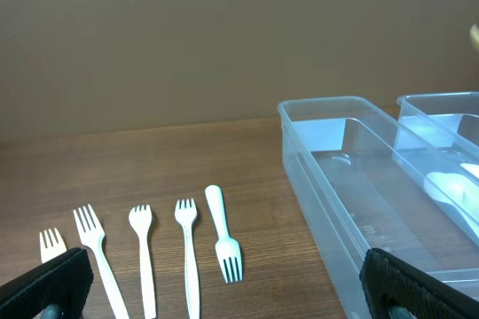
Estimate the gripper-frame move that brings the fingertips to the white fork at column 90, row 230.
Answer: 17.1 cm to the left; 16.3 cm down; 21.0 cm forward
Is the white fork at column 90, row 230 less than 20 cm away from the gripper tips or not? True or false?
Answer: false
